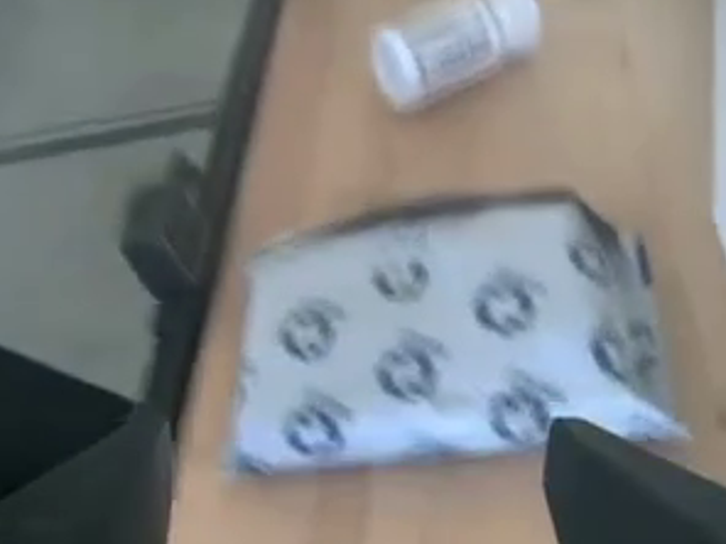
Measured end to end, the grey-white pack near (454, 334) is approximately 0.185 m.
